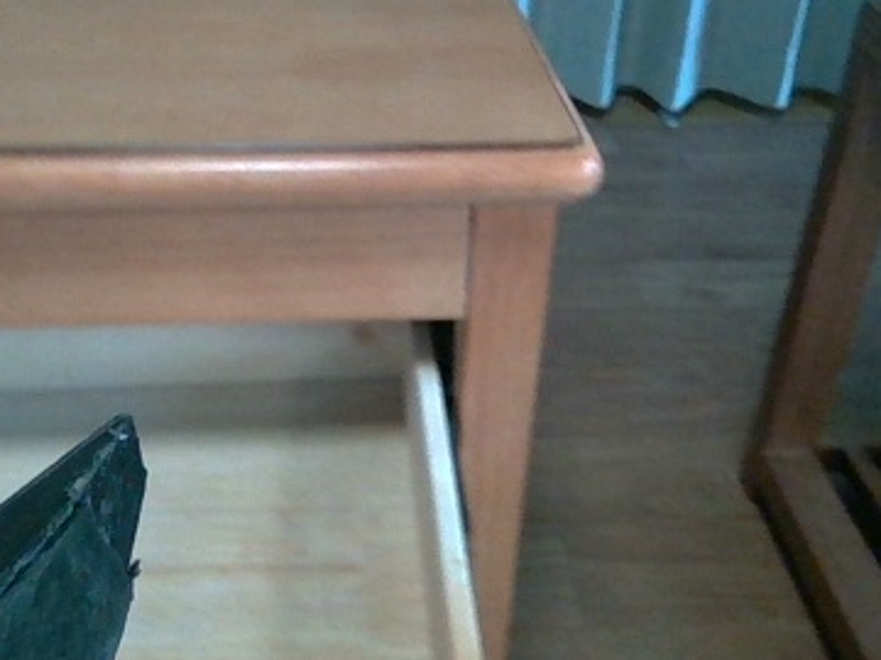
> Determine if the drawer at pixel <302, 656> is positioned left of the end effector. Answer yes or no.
Yes.
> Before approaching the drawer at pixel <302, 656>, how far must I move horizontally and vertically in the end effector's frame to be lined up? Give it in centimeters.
6.7 to the left, 29.0 down
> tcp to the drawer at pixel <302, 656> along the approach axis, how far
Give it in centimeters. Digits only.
18.3
